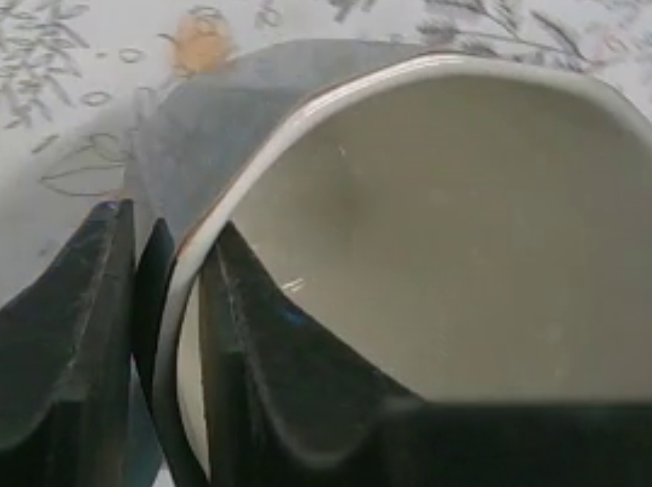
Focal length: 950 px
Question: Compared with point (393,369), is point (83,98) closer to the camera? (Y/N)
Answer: N

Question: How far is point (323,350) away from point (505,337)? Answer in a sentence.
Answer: Between point (323,350) and point (505,337), the distance is 0.096 meters.

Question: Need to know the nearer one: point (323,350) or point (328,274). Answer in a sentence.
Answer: Of point (323,350) and point (328,274), the one in front from the camera's view is point (323,350).

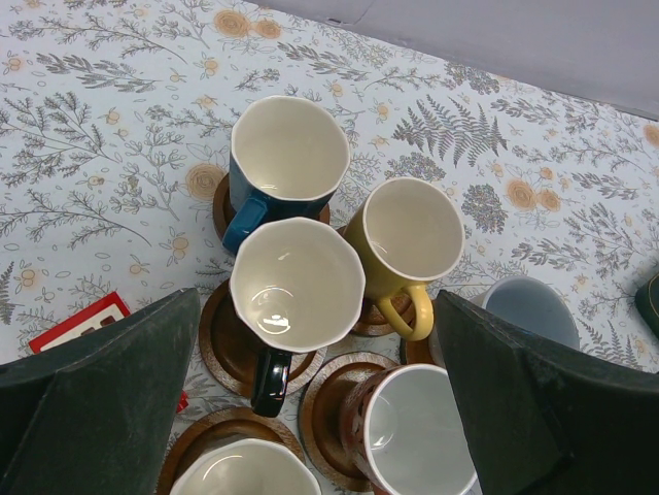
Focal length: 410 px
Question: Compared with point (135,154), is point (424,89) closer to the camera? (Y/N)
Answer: N

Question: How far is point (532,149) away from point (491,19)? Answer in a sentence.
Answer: Between point (532,149) and point (491,19), the distance is 0.165 meters.

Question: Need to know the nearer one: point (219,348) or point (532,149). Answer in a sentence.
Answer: Of point (219,348) and point (532,149), the one in front from the camera's view is point (219,348).

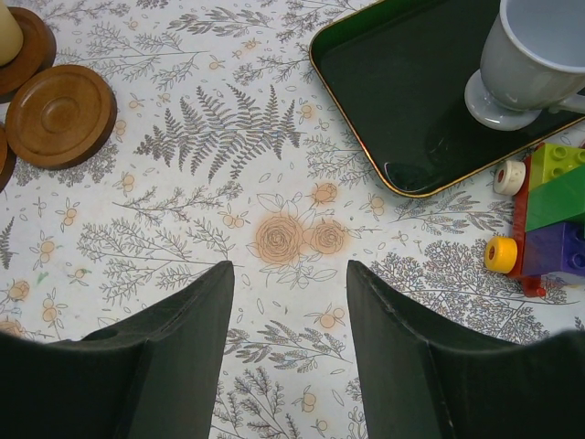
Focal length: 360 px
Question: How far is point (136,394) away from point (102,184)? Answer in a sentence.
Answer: Between point (136,394) and point (102,184), the distance is 0.321 meters.

